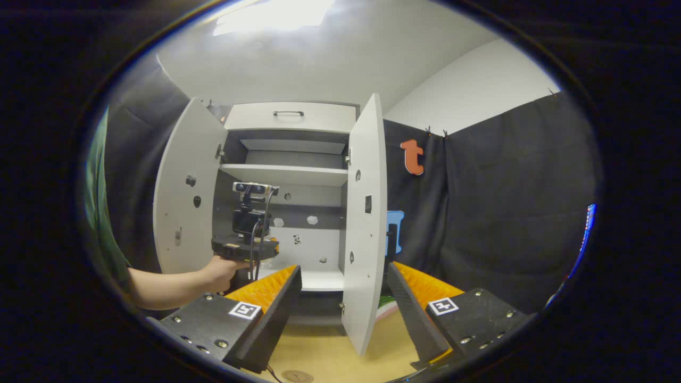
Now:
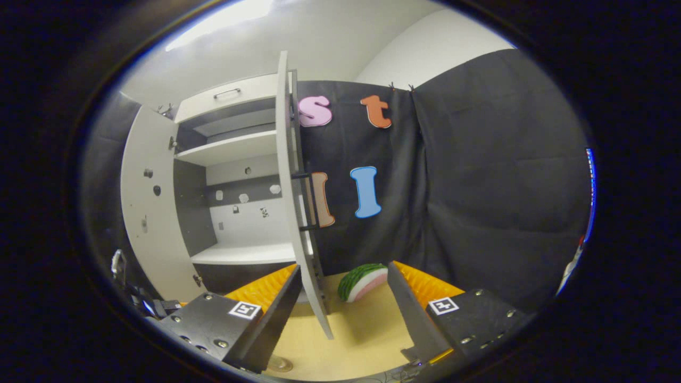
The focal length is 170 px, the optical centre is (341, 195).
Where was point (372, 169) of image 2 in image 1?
[401, 213]
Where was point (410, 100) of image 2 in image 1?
[443, 147]
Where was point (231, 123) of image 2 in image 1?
[281, 144]
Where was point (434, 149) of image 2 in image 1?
[456, 198]
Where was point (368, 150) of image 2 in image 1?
[401, 194]
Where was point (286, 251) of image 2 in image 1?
[315, 281]
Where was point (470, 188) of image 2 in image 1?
[482, 237]
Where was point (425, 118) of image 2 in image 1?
[453, 168]
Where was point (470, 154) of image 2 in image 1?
[488, 207]
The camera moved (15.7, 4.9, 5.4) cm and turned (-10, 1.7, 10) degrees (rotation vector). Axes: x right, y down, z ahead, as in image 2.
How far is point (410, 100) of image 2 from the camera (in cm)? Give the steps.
In image 1: (443, 147)
Lens distortion: too large to triangulate
Depth ≈ 99.8 cm
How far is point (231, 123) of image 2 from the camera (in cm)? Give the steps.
In image 1: (281, 144)
Lens distortion: too large to triangulate
Depth ≈ 57.5 cm
